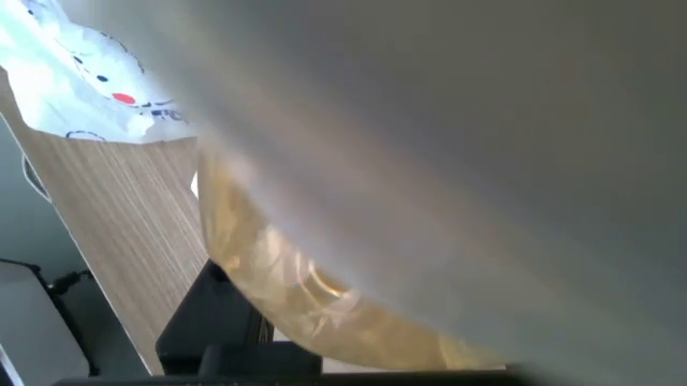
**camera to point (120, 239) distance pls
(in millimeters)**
Approx. 305 mm

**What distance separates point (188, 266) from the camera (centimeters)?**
Approx. 32.0 cm

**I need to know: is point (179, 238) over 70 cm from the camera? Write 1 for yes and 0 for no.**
0

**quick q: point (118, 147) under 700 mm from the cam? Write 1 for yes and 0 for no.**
1

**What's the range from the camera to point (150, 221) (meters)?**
Approx. 0.324 m

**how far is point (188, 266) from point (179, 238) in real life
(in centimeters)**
Approx. 2.8 cm

